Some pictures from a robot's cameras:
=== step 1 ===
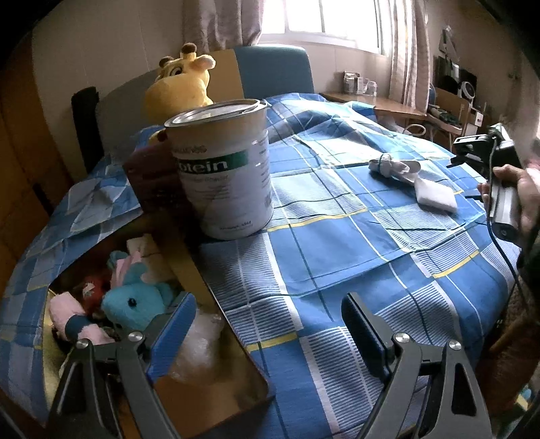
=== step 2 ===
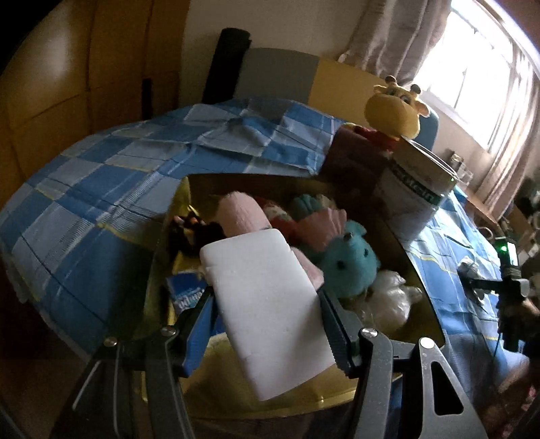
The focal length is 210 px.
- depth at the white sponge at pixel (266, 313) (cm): 10.2
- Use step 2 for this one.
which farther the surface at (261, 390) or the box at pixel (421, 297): box at pixel (421, 297)
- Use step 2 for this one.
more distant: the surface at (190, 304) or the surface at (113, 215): surface at (113, 215)
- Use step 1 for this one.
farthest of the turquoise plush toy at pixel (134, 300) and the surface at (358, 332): turquoise plush toy at pixel (134, 300)
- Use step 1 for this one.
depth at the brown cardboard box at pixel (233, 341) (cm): 14.0
